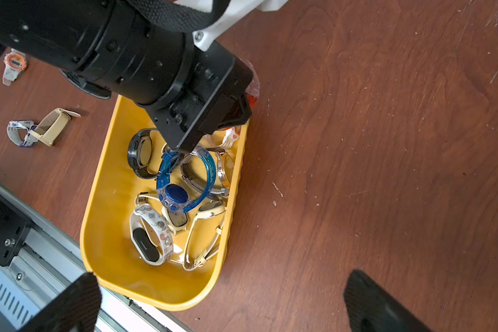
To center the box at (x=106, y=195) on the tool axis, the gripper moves 141 millimeters left and 95 millimeters down.
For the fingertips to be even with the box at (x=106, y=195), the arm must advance 177 millimeters.
